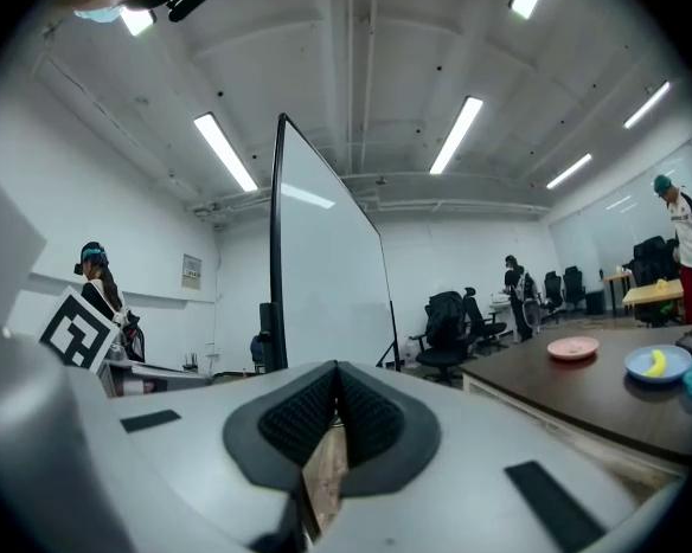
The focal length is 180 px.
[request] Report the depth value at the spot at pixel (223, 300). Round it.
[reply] about 311 centimeters
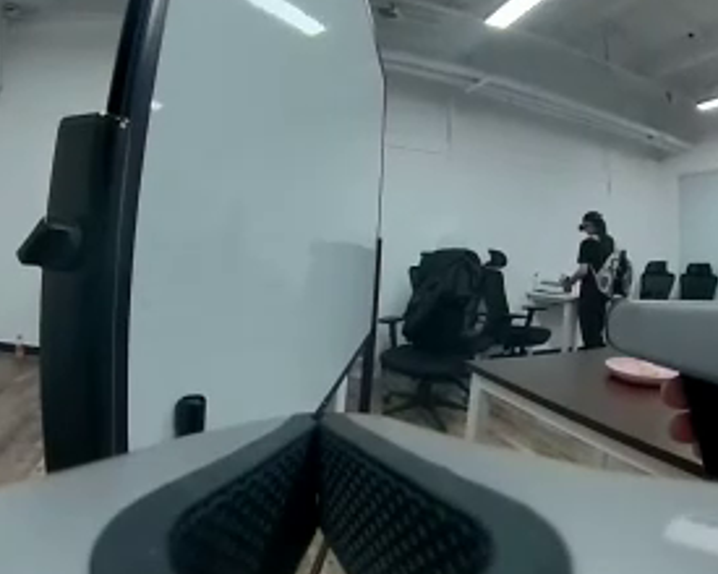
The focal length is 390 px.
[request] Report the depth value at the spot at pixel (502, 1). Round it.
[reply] about 223 centimeters
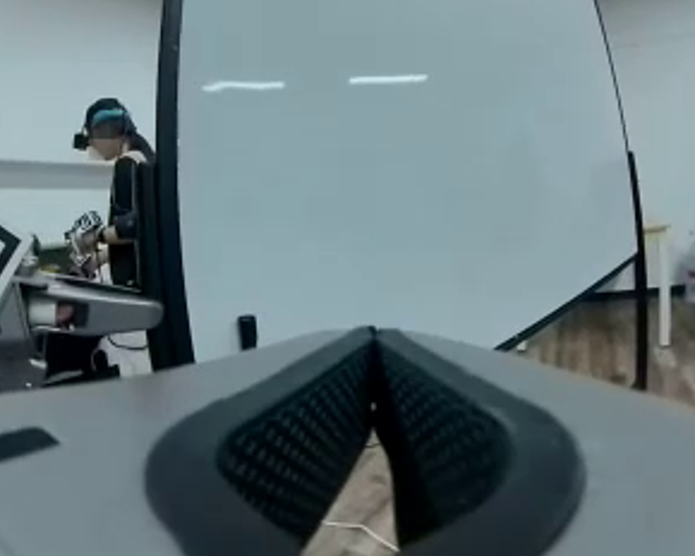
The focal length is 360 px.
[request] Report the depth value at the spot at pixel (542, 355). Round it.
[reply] about 223 centimeters
